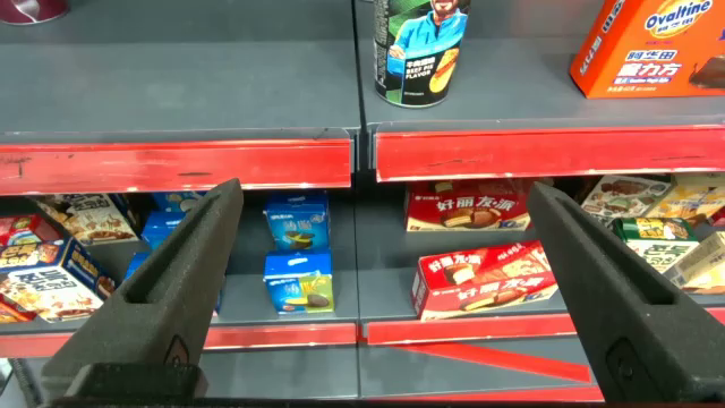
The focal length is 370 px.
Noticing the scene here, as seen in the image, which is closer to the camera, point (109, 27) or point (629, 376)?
point (629, 376)

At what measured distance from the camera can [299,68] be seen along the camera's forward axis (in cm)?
35.6

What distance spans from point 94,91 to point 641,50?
464mm

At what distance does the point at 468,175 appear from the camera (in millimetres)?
341

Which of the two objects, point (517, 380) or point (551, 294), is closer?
point (551, 294)

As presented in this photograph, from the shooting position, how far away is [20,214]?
64.1cm

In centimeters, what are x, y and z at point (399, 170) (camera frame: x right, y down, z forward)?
(3.4, -2.9, 32.4)

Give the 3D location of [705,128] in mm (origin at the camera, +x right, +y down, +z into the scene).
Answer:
(296, -64, 315)

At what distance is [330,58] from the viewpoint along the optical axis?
1.207ft

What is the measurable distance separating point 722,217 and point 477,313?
0.560 metres

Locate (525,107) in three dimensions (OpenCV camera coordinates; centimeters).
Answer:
(14.7, -8.6, 32.8)

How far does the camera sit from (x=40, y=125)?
0.981 feet

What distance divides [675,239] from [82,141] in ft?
2.453

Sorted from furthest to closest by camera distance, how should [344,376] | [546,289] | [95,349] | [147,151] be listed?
[344,376]
[546,289]
[147,151]
[95,349]

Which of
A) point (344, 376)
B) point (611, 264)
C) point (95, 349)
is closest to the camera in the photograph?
point (95, 349)

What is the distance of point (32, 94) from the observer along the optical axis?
1.063 feet

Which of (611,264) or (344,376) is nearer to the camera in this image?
(611,264)

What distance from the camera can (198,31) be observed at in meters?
0.397

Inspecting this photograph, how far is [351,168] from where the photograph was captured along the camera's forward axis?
0.312 metres

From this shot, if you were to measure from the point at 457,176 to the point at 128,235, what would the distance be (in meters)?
0.646

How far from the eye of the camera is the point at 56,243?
1.782ft

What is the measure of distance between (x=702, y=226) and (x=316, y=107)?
2.830 ft

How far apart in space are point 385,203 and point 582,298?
70.5 centimetres
